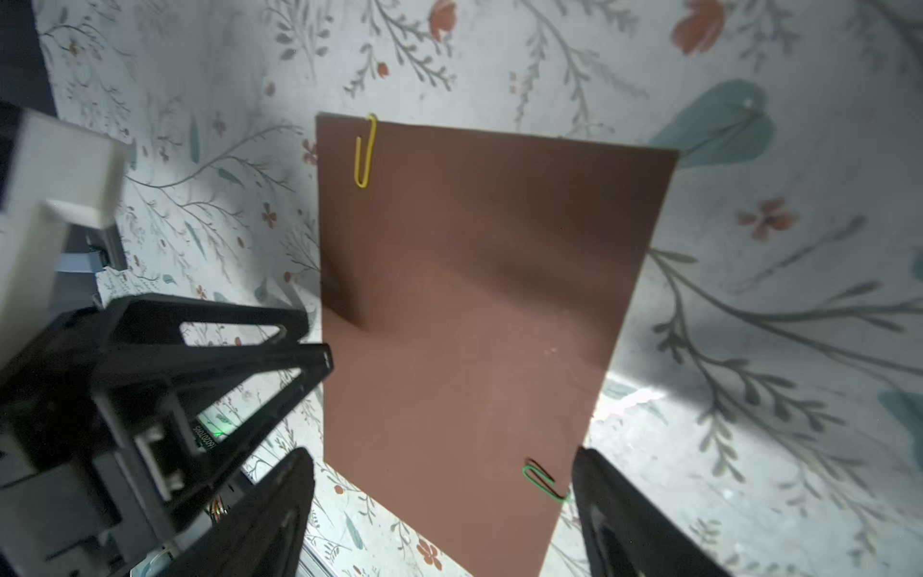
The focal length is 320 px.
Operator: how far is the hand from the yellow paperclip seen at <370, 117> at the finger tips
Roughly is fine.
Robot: around 5 inches
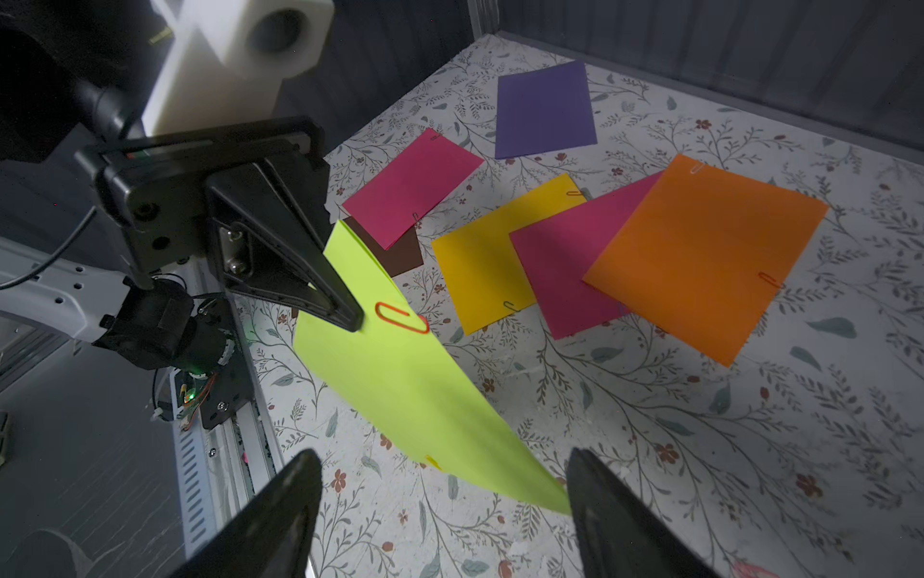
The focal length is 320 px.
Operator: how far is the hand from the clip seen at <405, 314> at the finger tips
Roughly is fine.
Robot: around 2 inches
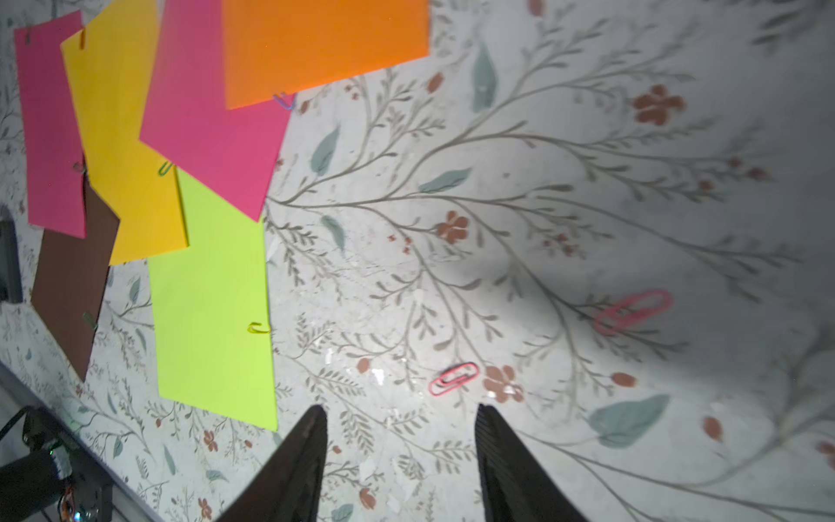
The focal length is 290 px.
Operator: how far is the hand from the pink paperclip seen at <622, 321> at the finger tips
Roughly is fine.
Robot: around 4 inches
